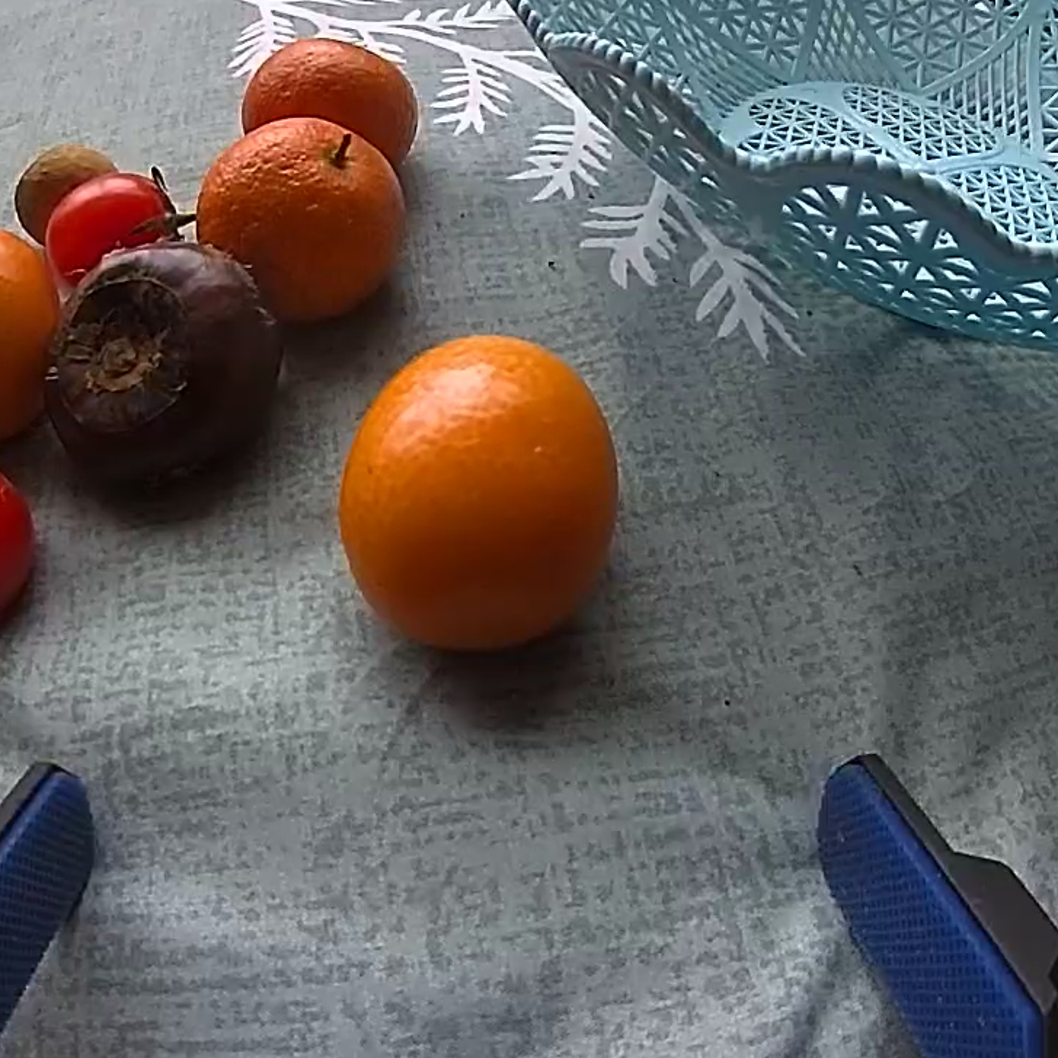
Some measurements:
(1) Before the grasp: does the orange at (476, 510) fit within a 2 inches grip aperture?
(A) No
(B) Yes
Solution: B
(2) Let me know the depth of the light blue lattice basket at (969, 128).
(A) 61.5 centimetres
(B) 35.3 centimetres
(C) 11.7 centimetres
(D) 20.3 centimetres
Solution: D
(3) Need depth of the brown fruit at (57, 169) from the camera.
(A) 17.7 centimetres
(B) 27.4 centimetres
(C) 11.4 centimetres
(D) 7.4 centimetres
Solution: A
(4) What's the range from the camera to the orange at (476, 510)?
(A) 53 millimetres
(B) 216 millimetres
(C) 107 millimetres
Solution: C
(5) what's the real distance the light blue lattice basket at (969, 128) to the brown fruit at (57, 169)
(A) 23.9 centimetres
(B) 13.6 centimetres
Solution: A
